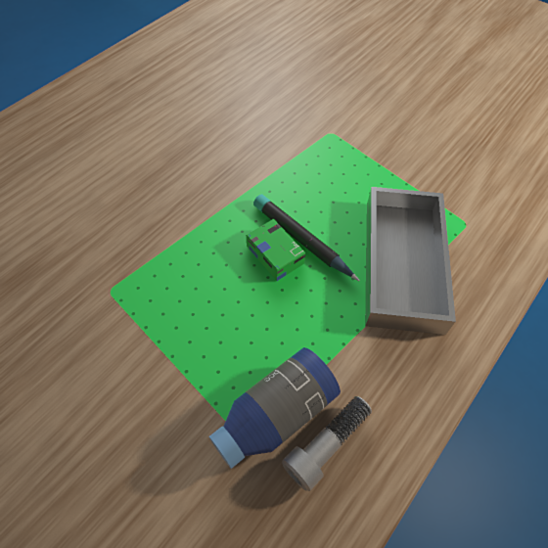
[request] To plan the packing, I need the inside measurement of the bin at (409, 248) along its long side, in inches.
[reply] 6 inches
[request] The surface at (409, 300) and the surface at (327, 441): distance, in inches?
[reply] 7 inches
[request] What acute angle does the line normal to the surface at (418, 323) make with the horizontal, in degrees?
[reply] 0°
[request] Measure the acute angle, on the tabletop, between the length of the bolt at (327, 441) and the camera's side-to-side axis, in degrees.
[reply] 44°
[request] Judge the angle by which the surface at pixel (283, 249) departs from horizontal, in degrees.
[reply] 0°
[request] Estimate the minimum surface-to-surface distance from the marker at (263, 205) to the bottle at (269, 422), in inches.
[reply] 4 inches
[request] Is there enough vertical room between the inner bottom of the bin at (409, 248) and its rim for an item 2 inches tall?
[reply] no
